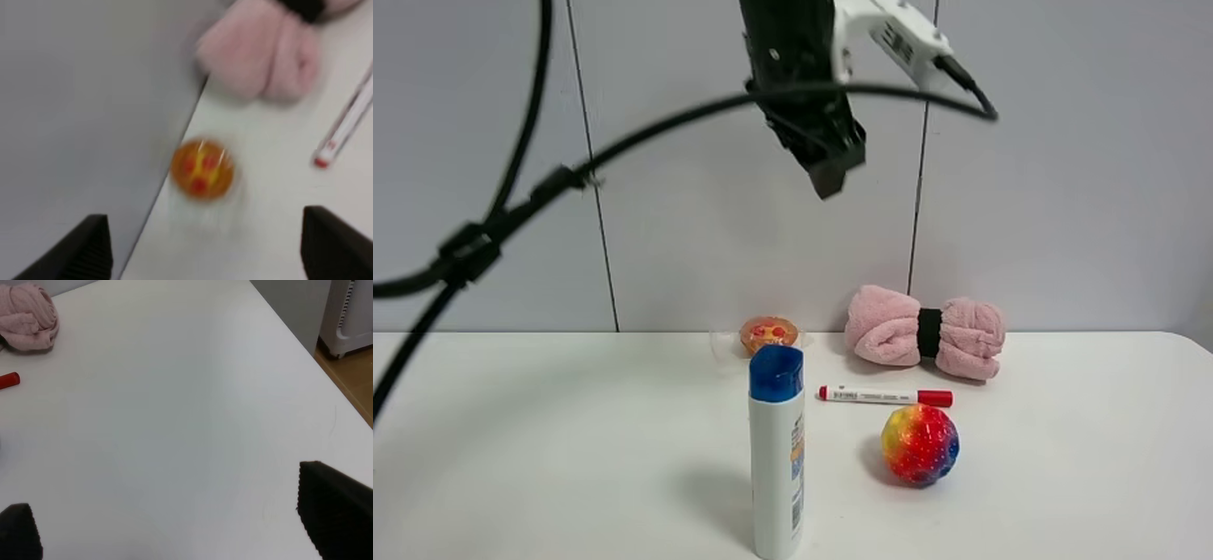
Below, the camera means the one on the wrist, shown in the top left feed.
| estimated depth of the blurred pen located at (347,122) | 288 millimeters |
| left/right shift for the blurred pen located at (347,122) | 157 millimeters right |
